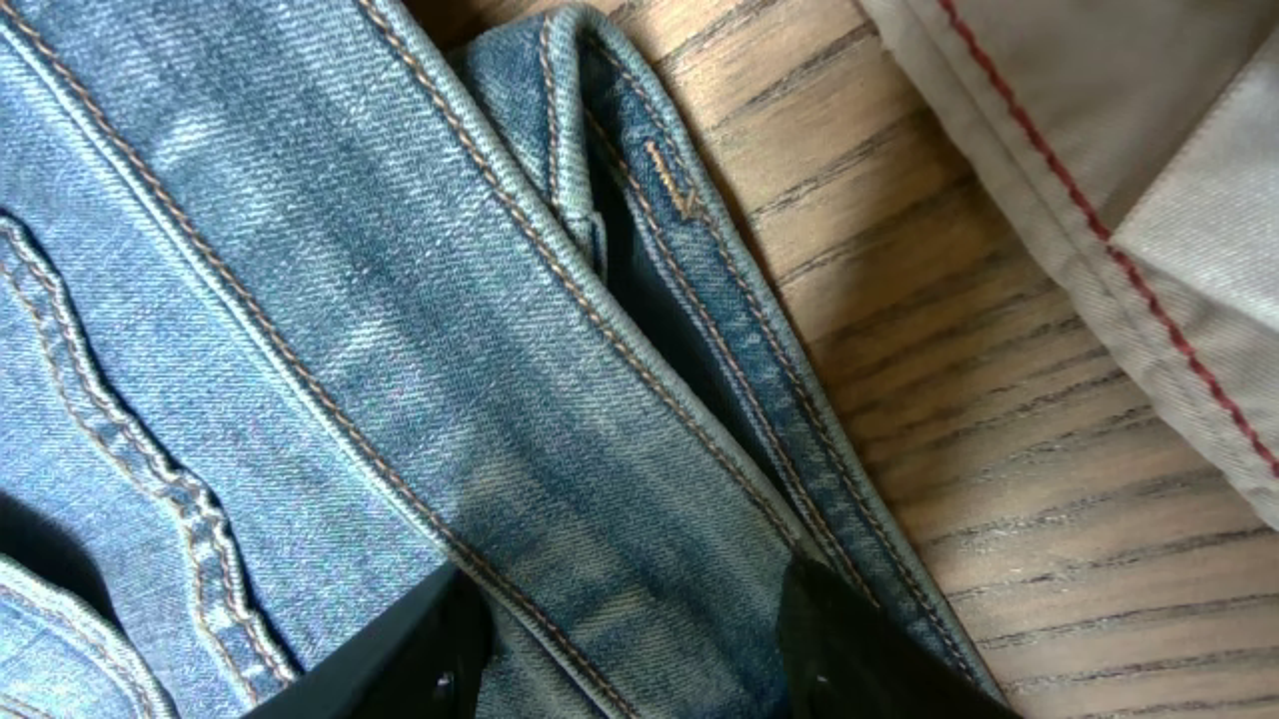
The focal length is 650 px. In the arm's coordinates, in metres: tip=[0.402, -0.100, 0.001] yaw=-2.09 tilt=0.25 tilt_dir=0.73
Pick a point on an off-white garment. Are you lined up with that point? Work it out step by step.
Off-white garment: pixel (1104, 98)
Spot straight below the gripper: (632, 594)
Gap right in the picture ≈ 0.047 m
Gap up in the picture ≈ 0.067 m
Picture right, in the arm's axes = (cos(yaw), sin(yaw)) = (cos(-2.09), sin(-2.09)) = (-0.496, -0.868)
Picture up, in the arm's axes = (-sin(yaw), cos(yaw)) = (0.868, -0.496)
Move = gap right × picture right + gap up × picture up = 0.047 × (-0.496, -0.868) + 0.067 × (0.868, -0.496) = (0.035, -0.074) m
Target = tip + move = (0.402, -0.100) + (0.035, -0.074) = (0.437, -0.174) m
Distance to move = √(0.035² + (-0.074)²) = 0.082 m
Lined up (within 0.02 m)? 0.082 ≥ 0.02, so no
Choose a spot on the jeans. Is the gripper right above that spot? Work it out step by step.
Jeans: pixel (402, 348)
Spot straight below the gripper: (632, 594)
Gap right in the picture ≈ -0.031 m
Gap up in the picture ≈ 0.036 m
Picture right, in the arm's axes = (cos(yaw), sin(yaw)) = (cos(-2.09), sin(-2.09)) = (-0.496, -0.868)
Picture up, in the arm's axes = (-sin(yaw), cos(yaw)) = (0.868, -0.496)
Move = gap right × picture right + gap up × picture up = -0.031 × (-0.496, -0.868) + 0.036 × (0.868, -0.496) = (0.047, 0.009) m
Target = tip + move = (0.402, -0.100) + (0.047, 0.009) = (0.449, -0.091) m
Distance to move = √(0.047² + 0.009²) = 0.048 m
Lined up (within 0.02 m)? 0.048 ≥ 0.02, so no
